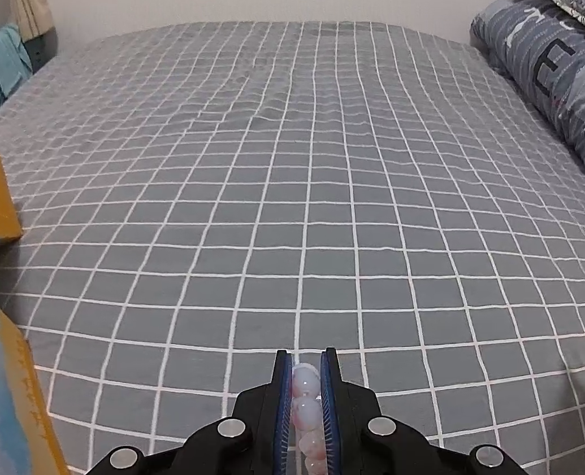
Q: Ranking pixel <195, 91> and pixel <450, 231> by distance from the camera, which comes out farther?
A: Pixel <195, 91>
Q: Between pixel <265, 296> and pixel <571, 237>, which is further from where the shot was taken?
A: Pixel <571, 237>
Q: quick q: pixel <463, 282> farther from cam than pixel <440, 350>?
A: Yes
